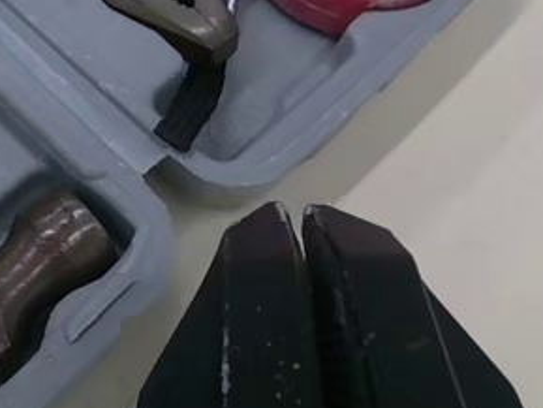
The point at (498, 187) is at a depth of 0.170 m.
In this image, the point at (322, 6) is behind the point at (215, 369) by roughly 0.103 m.
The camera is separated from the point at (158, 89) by 0.156 m.
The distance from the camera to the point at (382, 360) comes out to 0.066 m.
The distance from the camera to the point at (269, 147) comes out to 0.154 m.
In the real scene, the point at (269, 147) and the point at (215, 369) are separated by 0.091 m, point to point.
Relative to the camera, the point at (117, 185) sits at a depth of 0.141 m.
